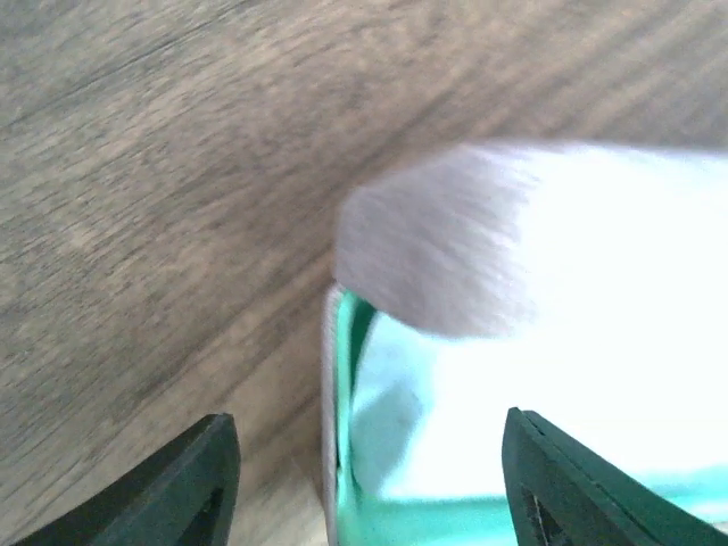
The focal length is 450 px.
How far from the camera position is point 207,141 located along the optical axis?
4.35 inches

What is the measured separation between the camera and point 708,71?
14.4cm

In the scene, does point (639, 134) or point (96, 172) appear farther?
point (639, 134)

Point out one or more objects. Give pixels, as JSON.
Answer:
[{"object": "case", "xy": [455, 239]}]

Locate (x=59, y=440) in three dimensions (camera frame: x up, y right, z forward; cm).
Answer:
(-3.7, -7.1, 10.1)

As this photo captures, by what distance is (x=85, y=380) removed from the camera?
0.102m

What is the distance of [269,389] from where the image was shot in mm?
111

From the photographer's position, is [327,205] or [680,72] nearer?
[327,205]

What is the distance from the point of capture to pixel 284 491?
11.1cm

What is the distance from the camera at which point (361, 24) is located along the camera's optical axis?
0.120 m

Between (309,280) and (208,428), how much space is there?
0.145 ft

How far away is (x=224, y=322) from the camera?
0.109 metres

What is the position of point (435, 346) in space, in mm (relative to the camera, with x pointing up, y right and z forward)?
(-17, 16, 111)

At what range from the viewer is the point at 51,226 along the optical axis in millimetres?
102

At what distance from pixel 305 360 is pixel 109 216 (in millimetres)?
58

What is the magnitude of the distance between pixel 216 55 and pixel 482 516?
136mm

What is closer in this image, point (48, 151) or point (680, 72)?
point (48, 151)

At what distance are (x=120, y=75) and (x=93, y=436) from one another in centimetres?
8.6
